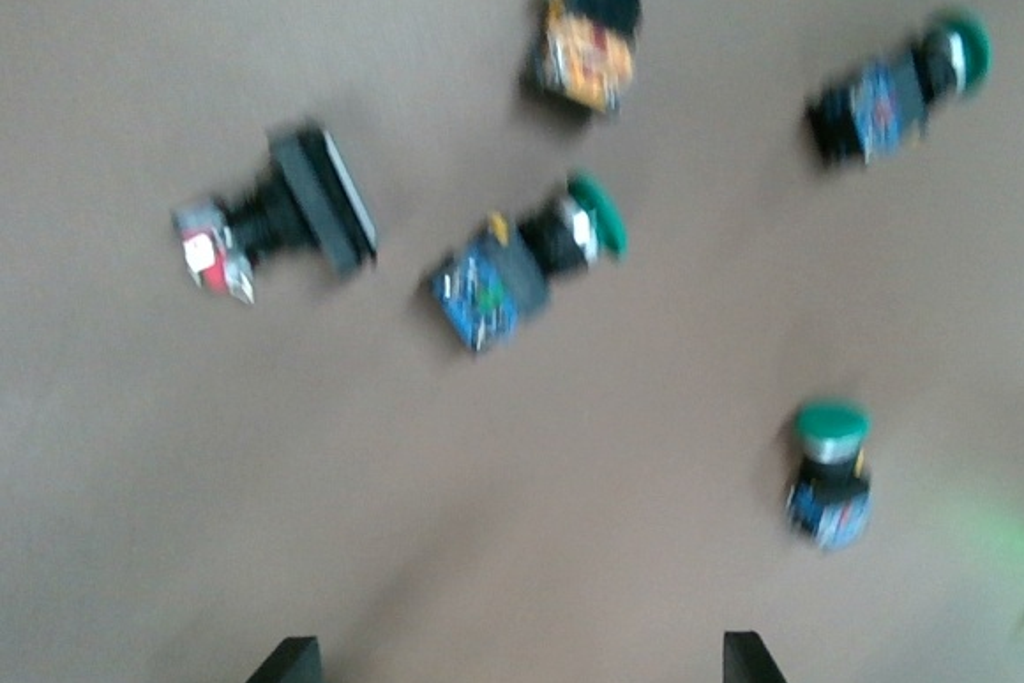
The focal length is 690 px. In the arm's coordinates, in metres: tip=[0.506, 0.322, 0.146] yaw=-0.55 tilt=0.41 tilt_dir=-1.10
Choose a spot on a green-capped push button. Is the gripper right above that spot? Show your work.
Green-capped push button: at (832, 472)
Where the gripper would land: (420, 431)
Gap right in the image ≈ 0.215 m
Gap up in the image ≈ -0.050 m
Image right, in the arm's axes = (cos(yaw), sin(yaw)) = (cos(-0.55), sin(-0.55)) = (0.853, -0.523)
Image up, in the arm's axes = (-sin(yaw), cos(yaw)) = (0.523, 0.853)
Move = gap right × image right + gap up × image up = 0.215 × (0.853, -0.523) + (-0.050) × (0.523, 0.853) = (0.157, -0.155) m
New position = tip + move = (0.506, 0.322) + (0.157, -0.155) = (0.663, 0.167) m
Length of the move = √(0.157² + (-0.155)²) = 0.221 m
Lined up (within 0.02 m)? 0.221 ≥ 0.02, so no
